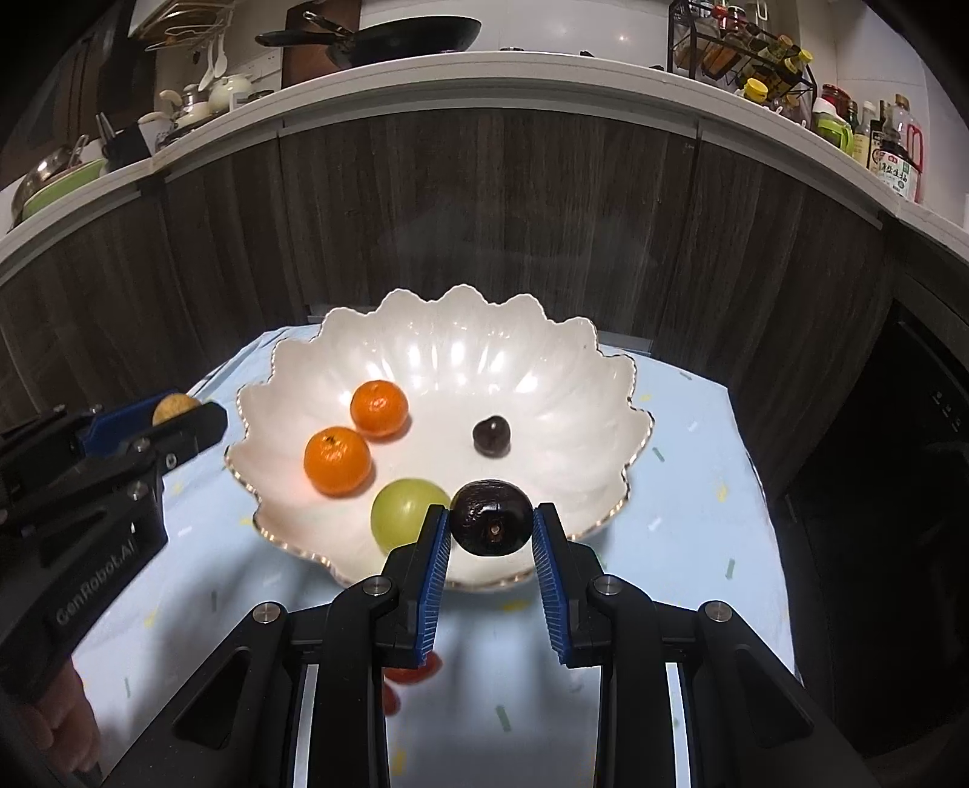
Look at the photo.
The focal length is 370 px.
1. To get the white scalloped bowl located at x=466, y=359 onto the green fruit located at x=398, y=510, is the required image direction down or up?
Down
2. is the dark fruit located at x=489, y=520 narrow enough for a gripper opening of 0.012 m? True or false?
False
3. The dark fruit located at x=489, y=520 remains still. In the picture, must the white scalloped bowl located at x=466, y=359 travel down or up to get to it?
Down
